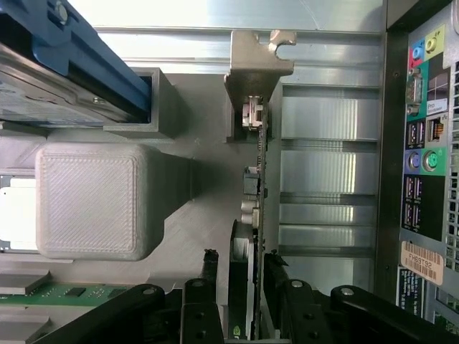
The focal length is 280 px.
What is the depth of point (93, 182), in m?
0.065
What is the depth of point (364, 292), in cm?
9.9
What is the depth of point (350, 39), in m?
0.207
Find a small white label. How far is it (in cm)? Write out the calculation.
Location: (436, 107)
Edges: (426, 108), (447, 104)
Size in pixels = √((447 − 426)² + (108 − 104)²) = 21 px
True size ≈ 1.2 cm
Distance = focal length × true size ÷ size in pixels = 280 × 1.2 ÷ 21 = 16.0 cm
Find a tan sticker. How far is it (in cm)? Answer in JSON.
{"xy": [419, 261], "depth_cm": 17.3}
